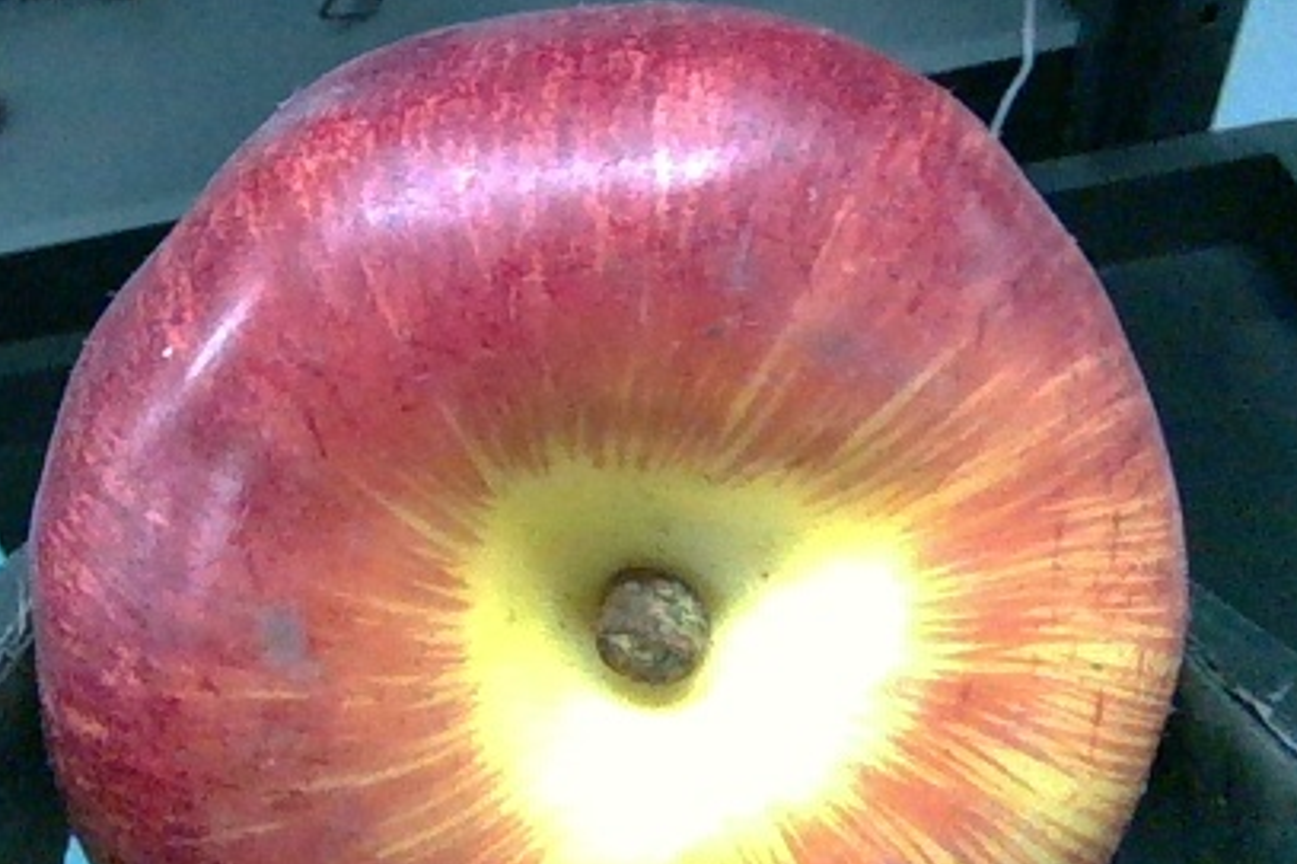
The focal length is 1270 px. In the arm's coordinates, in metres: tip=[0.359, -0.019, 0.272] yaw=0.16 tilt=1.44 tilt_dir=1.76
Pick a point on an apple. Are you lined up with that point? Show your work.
Apple: pixel (623, 521)
Where the gripper would land if lowered vertically: (577, 564)
Error right in the picture ≈ 0.005 m
Error up in the picture ≈ -0.018 m (measured parallel to the ground, though from here the point appears above the landing spot)
Picture right, in the arm's axes = (cos(yaw), sin(yaw)) = (cos(0.16), sin(0.16)) = (0.987, 0.159)
Picture up, in the arm's axes = (-sin(yaw), cos(yaw)) = (-0.159, 0.987)
Move = error right × picture right + error up × picture up = 0.005 × (0.987, 0.159) + (-0.018) × (-0.159, 0.987) = (0.008, -0.017) m
Target = tip + move = (0.359, -0.019) + (0.008, -0.017) = (0.367, -0.036) m
Distance to move = √(0.008² + (-0.017)²) = 0.019 m
Lined up (within 0.02 m)? 0.019 < 0.02, so yes
